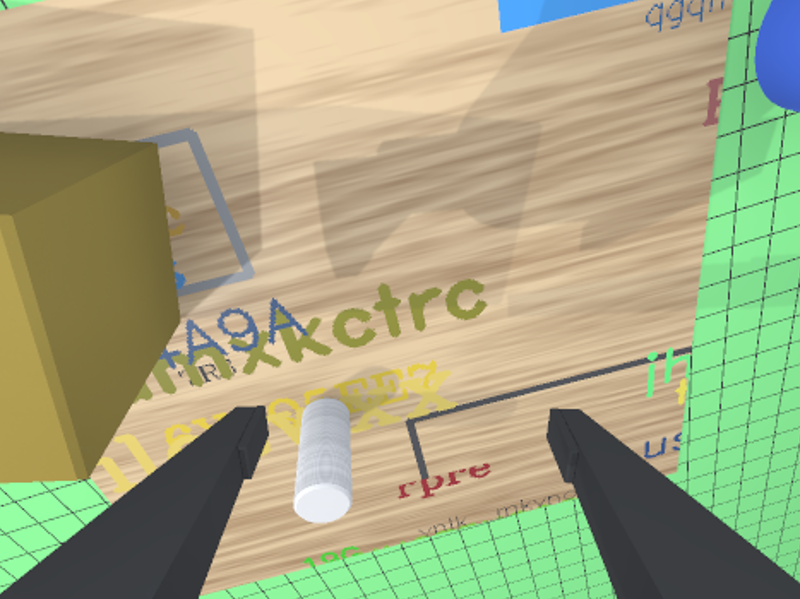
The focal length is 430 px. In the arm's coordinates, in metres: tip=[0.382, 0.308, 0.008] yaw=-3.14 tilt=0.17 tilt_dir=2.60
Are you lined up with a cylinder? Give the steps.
Cylinder: pixel (324, 462)
Going straight down, the gripper lands at: (385, 308)
Offset right in the picture ≈ -0.025 m
Offset up in the picture ≈ -0.041 m
Picture right, in the arm's axes = (cos(yaw), sin(yaw)) = (cos(-3.14), sin(-3.14)) = (-1.000, -0.002)
Picture up, in the arm's axes = (-sin(yaw), cos(yaw)) = (0.002, -1.000)
Move = offset right × picture right + offset up × picture up = -0.025 × (-1.000, -0.002) + (-0.041) × (0.002, -1.000) = (0.025, 0.041) m
New position = tip + move = (0.382, 0.308) + (0.025, 0.041) = (0.407, 0.349) m
Length of the move = √(0.025² + 0.041²) = 0.048 m
Lined up (within 0.02 m)? 0.048 ≥ 0.02, so no
